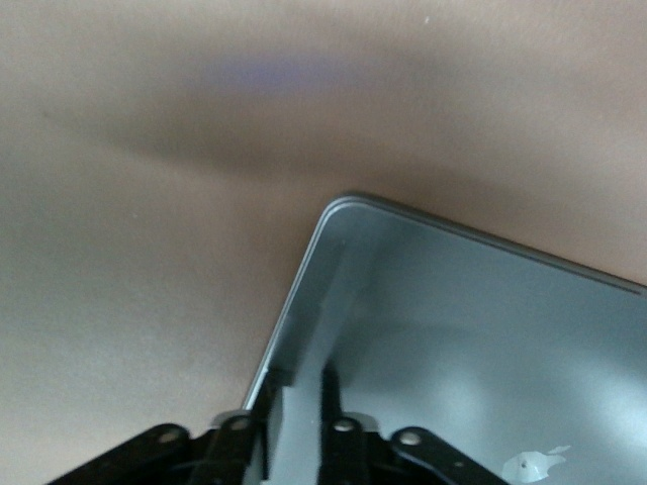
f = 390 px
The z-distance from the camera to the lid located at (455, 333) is 15.9 centimetres.
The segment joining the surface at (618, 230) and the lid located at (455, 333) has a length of 7.0 centimetres.
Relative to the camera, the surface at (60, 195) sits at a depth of 12.2 centimetres.
